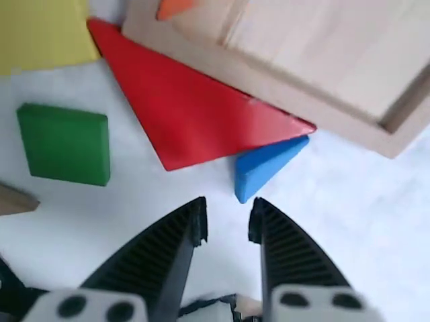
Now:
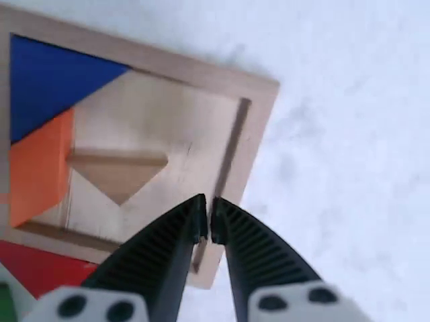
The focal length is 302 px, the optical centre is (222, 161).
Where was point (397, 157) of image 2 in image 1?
out of view
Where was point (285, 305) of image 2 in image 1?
on the gripper
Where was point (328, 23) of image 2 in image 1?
out of view
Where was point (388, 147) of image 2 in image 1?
out of view
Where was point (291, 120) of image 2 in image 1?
out of view
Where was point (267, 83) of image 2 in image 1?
out of view
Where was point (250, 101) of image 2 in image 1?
out of view
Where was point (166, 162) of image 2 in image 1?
out of view
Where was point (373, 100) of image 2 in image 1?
out of view
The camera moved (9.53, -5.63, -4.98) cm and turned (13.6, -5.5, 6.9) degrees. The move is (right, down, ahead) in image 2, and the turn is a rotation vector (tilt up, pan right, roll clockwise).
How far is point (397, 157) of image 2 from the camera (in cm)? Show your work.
Same point in image 1: out of view, so can't triangulate
Depth by eye ≈ 14.5 cm
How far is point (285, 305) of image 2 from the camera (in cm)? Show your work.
Same point in image 1: it moves with the camera, so can't triangulate
Depth by eye ≈ 7.3 cm
